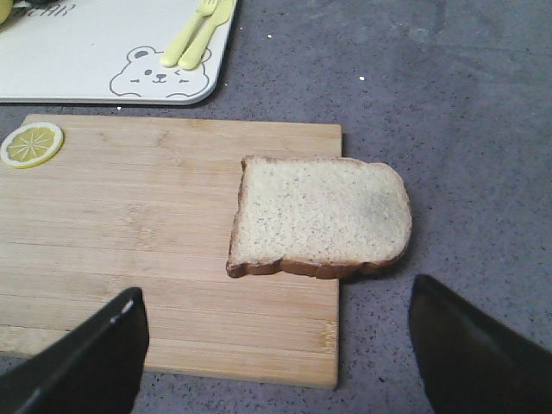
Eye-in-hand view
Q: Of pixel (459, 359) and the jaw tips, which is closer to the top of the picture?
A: the jaw tips
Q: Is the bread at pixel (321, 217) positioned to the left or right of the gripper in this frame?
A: right
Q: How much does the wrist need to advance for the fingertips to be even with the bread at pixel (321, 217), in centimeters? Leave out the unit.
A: 21.0
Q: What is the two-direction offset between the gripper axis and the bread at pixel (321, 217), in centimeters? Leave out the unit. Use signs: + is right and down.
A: [3.3, 6.2]
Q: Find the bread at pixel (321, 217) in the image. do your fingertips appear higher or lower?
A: lower
